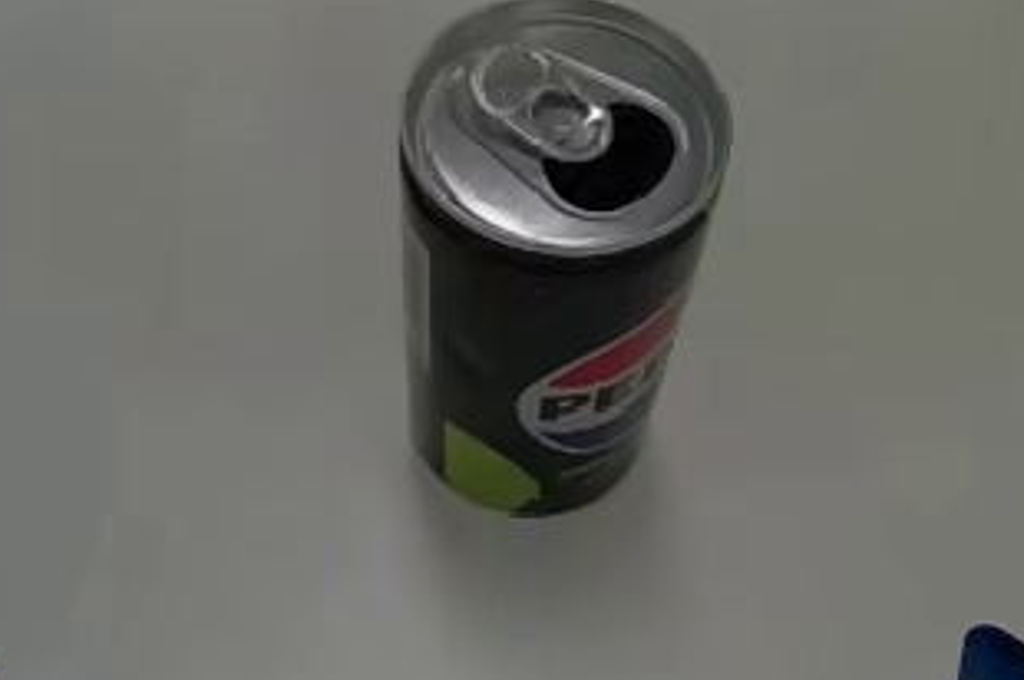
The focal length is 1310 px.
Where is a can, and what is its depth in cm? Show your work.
Position in the image: (556, 196)
Edge pixels: (407, 255), (698, 255)
Size in the image = 698 − 407 = 291 px
Real size ≈ 4.7 cm
Depth = focal length × real size / size in the image = 1310 × 4.7 / 291 = 21.2 cm
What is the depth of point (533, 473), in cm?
25.2
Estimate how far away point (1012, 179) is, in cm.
32.8
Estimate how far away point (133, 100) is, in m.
0.326
